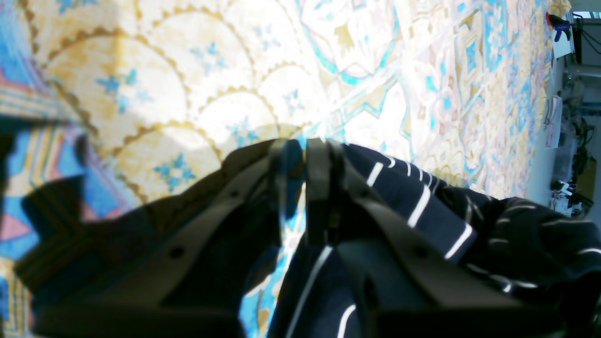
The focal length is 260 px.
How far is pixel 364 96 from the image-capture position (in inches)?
5.87

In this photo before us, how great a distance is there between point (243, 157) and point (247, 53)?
41 millimetres

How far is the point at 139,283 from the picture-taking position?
0.174 ft

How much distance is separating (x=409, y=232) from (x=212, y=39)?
91 millimetres

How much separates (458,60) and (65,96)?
0.279m

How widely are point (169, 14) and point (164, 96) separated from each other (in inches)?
1.02

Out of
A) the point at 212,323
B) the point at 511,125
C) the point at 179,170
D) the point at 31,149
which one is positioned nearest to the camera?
the point at 212,323

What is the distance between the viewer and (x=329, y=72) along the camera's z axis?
0.421ft

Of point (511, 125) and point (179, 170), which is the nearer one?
point (179, 170)

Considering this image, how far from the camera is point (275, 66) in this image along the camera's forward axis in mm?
108

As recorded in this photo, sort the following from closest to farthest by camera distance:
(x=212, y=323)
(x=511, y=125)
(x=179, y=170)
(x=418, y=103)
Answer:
(x=212, y=323) < (x=179, y=170) < (x=418, y=103) < (x=511, y=125)

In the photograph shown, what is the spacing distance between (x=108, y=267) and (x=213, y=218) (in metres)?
0.039

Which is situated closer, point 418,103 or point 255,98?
point 255,98

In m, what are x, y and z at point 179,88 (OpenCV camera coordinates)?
(-0.043, -0.028, 0.086)

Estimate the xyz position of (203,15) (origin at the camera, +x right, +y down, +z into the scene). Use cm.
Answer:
(-3.5, -5.4, 8.8)

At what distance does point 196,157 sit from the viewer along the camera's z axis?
93mm

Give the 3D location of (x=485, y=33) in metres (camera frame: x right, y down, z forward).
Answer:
(0.196, -0.151, 0.275)

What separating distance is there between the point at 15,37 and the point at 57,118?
2.0cm

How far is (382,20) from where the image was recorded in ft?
0.494

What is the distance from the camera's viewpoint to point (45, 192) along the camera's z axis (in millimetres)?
66

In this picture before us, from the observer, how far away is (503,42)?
326 mm

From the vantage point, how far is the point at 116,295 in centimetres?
5.0

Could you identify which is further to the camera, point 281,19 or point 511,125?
point 511,125
